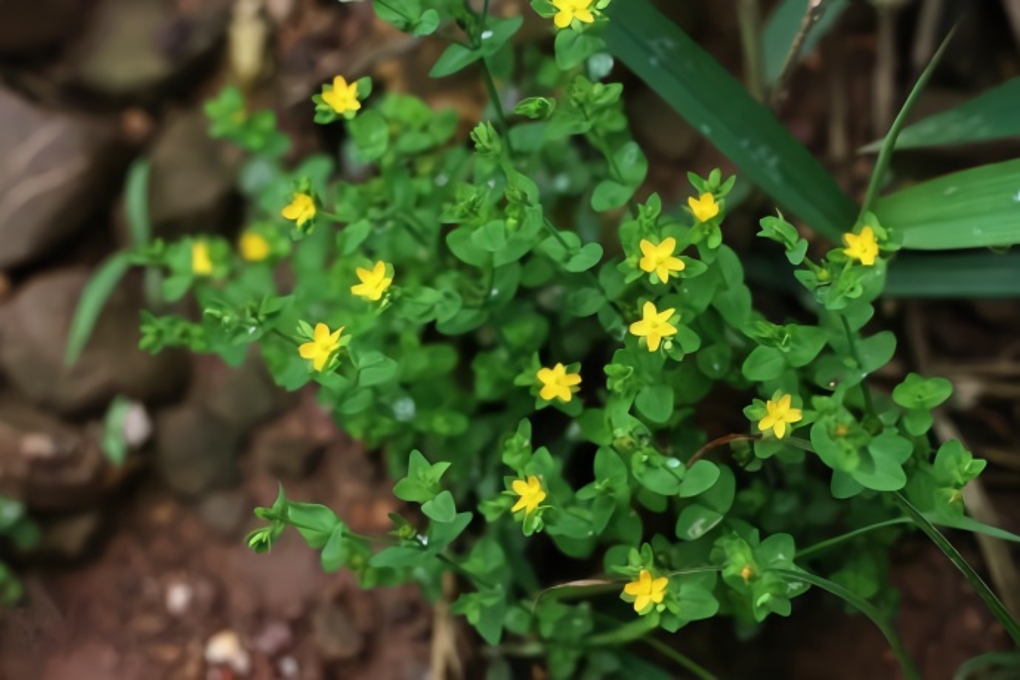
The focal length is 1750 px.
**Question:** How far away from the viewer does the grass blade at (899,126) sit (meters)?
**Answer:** The camera is 0.563 m from the grass blade at (899,126).

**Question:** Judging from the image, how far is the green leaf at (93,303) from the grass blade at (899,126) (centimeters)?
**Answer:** Best guess: 33.6 cm.

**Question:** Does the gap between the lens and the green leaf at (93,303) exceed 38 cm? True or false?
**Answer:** true

